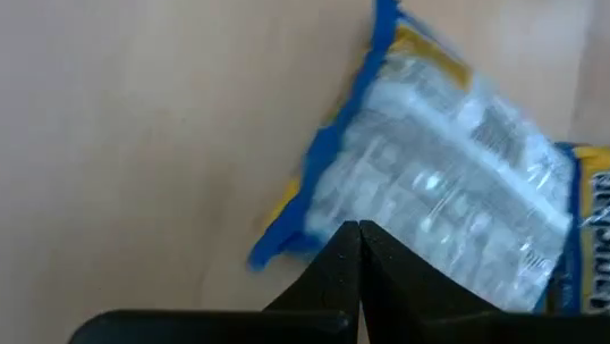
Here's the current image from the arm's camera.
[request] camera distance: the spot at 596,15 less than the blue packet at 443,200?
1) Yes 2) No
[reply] 2) No
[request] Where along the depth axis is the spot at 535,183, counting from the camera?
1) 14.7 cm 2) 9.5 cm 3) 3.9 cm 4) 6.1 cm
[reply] 1) 14.7 cm
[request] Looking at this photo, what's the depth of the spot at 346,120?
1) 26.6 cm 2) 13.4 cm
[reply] 2) 13.4 cm
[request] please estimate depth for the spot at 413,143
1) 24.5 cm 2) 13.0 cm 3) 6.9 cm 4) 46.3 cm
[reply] 2) 13.0 cm
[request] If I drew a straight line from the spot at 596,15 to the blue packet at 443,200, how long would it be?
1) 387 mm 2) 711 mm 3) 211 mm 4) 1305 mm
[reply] 3) 211 mm
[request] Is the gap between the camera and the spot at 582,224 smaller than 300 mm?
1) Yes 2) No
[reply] 1) Yes
